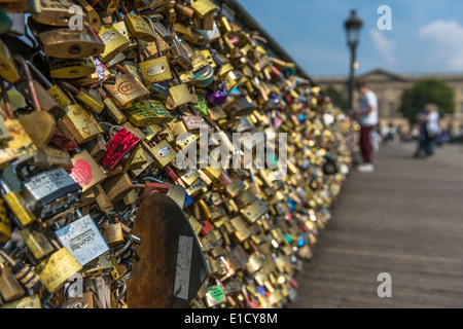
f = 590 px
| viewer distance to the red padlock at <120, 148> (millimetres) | 515 |
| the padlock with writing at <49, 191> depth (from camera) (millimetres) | 438 |
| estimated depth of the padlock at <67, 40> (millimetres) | 448 |
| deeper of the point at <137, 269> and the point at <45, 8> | point at <137, 269> |
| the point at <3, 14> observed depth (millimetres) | 410 |
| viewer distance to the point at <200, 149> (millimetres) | 659 |
